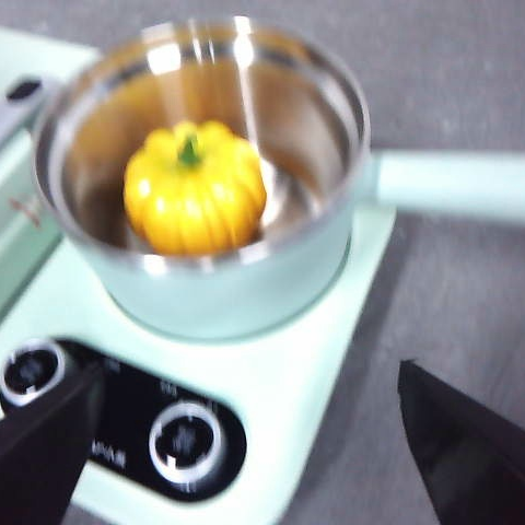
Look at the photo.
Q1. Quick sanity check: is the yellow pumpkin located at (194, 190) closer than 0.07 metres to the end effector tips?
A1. Nope.

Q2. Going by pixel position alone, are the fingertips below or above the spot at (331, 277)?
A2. Below.

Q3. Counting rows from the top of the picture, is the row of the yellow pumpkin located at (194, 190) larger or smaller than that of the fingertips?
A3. Smaller.

